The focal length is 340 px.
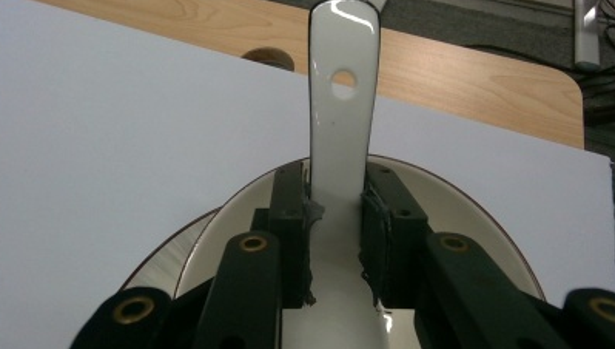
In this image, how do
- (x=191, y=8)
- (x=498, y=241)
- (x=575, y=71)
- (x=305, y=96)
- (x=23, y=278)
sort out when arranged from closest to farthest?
(x=498, y=241)
(x=23, y=278)
(x=305, y=96)
(x=191, y=8)
(x=575, y=71)

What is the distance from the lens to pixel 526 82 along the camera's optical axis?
0.874ft

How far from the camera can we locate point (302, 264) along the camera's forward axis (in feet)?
0.257

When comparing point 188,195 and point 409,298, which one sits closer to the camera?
point 409,298

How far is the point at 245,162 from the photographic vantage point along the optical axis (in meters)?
0.212

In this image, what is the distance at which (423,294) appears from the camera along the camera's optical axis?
75 mm

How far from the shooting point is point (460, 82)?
267mm

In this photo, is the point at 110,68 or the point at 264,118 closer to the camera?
the point at 264,118

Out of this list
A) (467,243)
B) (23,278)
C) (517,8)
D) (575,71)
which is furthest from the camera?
(517,8)

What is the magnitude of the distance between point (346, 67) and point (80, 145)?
0.689 ft

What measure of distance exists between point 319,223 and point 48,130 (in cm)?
22.6

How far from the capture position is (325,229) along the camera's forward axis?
9.5 centimetres

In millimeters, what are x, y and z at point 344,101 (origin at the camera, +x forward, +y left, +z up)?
(85, -9, 19)

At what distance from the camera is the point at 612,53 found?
3.637 ft

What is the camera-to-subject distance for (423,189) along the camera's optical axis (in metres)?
0.105

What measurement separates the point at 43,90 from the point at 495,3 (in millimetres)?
1460

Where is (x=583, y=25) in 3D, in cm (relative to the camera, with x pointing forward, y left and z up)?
(114.9, -94.6, 51.1)

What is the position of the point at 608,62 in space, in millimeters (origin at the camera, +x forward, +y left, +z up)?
(1088, -973, 362)

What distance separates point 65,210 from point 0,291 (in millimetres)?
49

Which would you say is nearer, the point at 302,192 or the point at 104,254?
the point at 302,192

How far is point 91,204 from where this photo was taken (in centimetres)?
19.8

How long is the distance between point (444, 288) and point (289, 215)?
3.6cm

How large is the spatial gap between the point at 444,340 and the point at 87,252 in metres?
0.192
